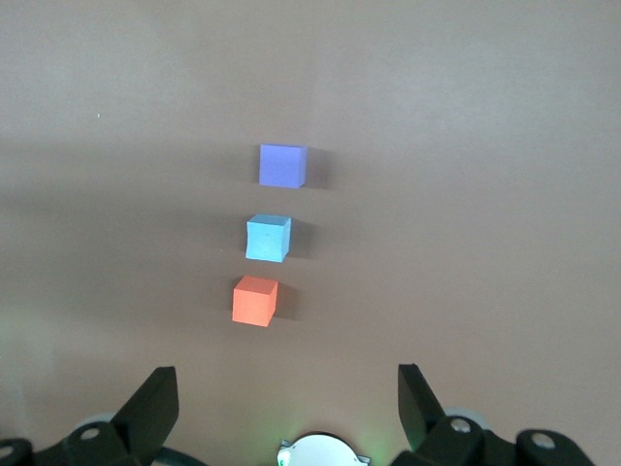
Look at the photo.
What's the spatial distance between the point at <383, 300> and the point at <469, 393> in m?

~0.237 m

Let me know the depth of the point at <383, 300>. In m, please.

0.653 m or so.

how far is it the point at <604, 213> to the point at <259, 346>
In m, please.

It comes to 0.616 m.

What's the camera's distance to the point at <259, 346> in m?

Roughly 0.722 m.

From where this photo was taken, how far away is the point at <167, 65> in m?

Around 0.603 m.

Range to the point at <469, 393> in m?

Roughly 0.675 m.

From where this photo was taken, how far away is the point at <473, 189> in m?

Looks like 0.578 m.

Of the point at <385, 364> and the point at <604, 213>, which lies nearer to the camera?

The point at <604, 213> is closer to the camera.

